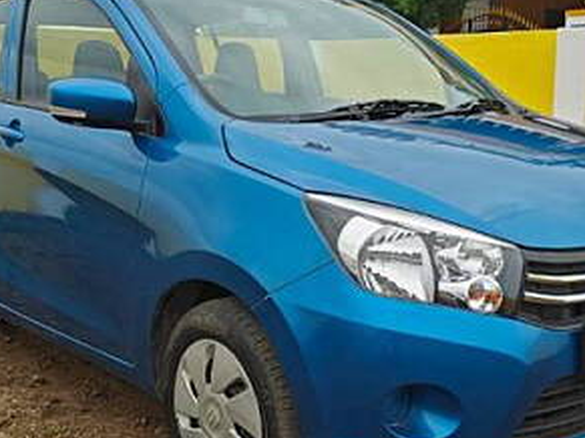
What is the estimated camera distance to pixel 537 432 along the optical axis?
2.30 metres

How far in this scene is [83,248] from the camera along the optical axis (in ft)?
10.3

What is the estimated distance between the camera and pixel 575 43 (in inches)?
255

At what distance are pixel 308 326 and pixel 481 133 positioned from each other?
98 centimetres

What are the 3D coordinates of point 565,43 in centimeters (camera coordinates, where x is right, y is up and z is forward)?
(189, 121, 654)

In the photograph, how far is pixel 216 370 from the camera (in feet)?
8.51

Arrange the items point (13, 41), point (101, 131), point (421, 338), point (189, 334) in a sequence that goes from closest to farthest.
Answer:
1. point (421, 338)
2. point (189, 334)
3. point (101, 131)
4. point (13, 41)

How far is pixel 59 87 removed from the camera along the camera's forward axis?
2.93 metres

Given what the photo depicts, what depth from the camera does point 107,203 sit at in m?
3.01

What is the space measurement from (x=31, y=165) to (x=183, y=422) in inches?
47.9

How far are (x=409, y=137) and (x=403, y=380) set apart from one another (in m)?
0.82

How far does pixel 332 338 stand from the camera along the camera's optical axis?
7.45ft

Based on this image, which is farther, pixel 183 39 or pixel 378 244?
pixel 183 39

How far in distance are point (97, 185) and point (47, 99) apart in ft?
2.14

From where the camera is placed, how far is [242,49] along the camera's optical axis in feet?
10.5

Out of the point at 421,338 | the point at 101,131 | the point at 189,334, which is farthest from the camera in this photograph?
the point at 101,131

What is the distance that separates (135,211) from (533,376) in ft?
4.25

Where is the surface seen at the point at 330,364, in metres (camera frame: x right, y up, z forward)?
(0.09, -0.35, 2.28)

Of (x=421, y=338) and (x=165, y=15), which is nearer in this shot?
(x=421, y=338)

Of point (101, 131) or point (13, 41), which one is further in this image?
point (13, 41)

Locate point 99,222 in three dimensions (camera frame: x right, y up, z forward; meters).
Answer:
(-0.61, -0.01, 3.04)

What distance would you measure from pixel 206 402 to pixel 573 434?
100 centimetres

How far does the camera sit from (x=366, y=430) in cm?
228
